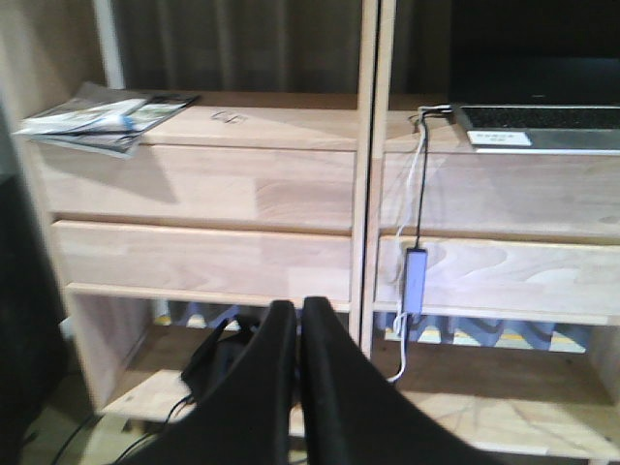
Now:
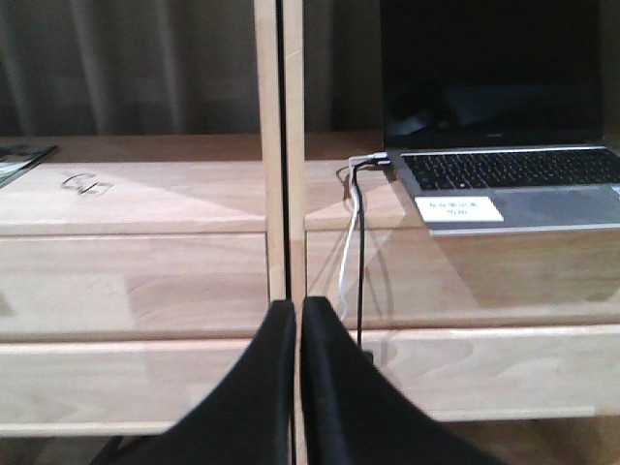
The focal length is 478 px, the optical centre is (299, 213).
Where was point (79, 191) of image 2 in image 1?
[225, 121]
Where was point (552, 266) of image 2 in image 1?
[572, 190]
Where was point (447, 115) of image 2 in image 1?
[501, 79]
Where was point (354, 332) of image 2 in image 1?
[414, 237]
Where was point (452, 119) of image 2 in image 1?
[505, 82]
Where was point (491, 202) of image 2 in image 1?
[525, 135]
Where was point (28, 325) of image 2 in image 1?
[185, 212]
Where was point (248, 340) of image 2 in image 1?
[335, 235]
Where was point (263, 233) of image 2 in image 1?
[353, 152]
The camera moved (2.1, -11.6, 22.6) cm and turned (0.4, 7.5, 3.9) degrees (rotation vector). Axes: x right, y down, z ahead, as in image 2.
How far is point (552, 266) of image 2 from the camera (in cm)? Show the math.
In image 1: (572, 190)
Lens distortion: small
Without the rotation = (572, 190) rotated by (-0.4, -7.5, -3.9) degrees = (492, 179)
Disparity in y = 179 - 266 = -87 px
Pixels from centre = 179 - 213 = -34 px
Depth = (focal length * move down - pixels from centre * move ahead) / disparity = (478 * (-11.6) - (-34) * 22.6) / (-87) = (-5544.8 - (-768.4)) / (-87) = -4776.4 / (-87) = 54.9 cm
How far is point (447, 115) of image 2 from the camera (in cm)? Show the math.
In image 1: (501, 79)
Lens distortion: small
Without the rotation = (501, 79) rotated by (-0.4, -7.5, -3.9) degrees = (422, 78)
Disparity in y = 78 - 115 = -37 px
Pixels from centre = 78 - 213 = -135 px
Depth = (focal length * move down - pixels from centre * move ahead) / disparity = (478 * (-11.6) - (-135) * 22.6) / (-37) = (-5544.8 - (-3051)) / (-37) = -2493.8 / (-37) = 67.4 cm
